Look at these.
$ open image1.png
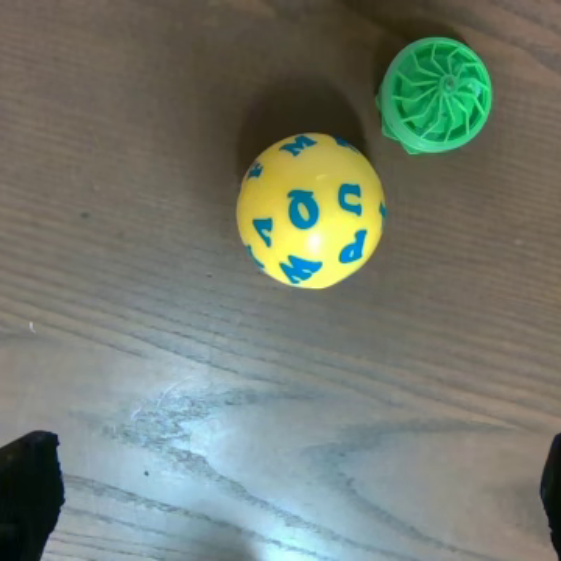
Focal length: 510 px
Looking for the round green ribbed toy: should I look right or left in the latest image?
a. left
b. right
b
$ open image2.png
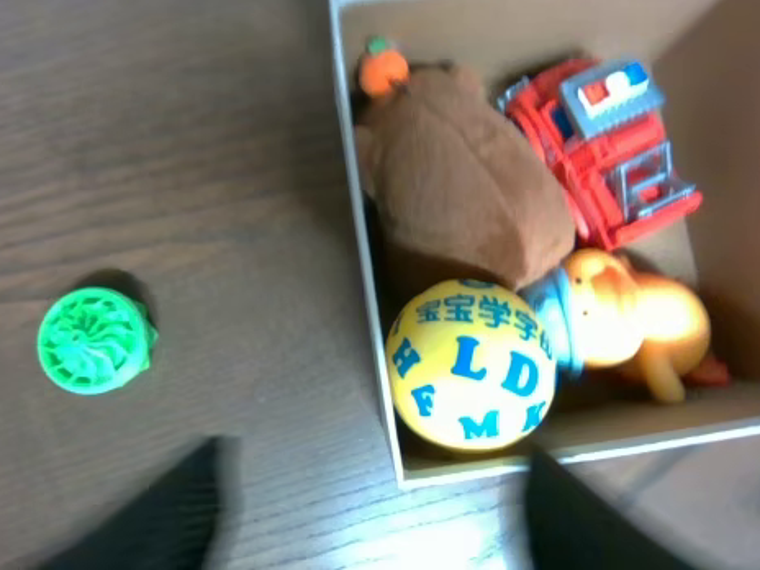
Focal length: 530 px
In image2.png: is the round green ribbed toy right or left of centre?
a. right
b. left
b
